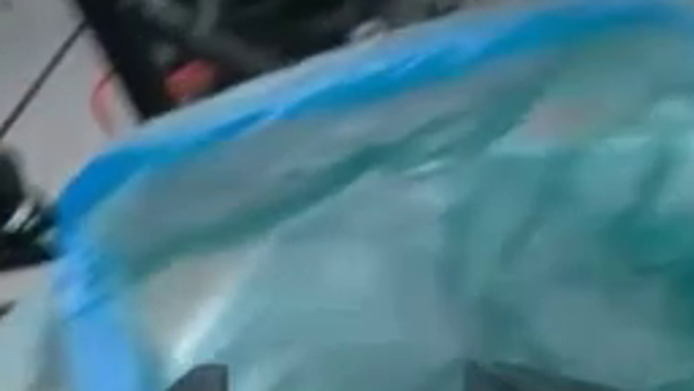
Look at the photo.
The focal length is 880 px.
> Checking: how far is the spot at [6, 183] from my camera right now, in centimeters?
86.2 cm.
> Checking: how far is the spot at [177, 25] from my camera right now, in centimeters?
71.4 cm.
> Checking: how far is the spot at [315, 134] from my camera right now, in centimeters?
23.7 cm.
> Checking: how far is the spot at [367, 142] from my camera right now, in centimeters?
24.3 cm.
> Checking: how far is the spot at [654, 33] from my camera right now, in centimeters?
24.8 cm.
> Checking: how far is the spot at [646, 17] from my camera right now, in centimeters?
24.7 cm.
